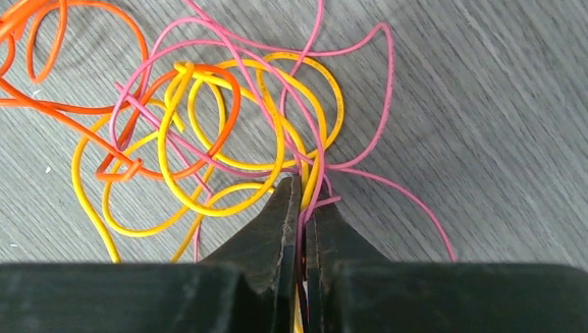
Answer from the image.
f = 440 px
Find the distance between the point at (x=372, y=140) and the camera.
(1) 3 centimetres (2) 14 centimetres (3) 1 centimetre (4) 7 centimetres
(2) 14 centimetres
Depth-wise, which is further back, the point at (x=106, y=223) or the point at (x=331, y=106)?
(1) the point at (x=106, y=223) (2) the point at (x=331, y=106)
(1) the point at (x=106, y=223)
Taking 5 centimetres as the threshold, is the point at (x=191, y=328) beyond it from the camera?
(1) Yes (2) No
(2) No
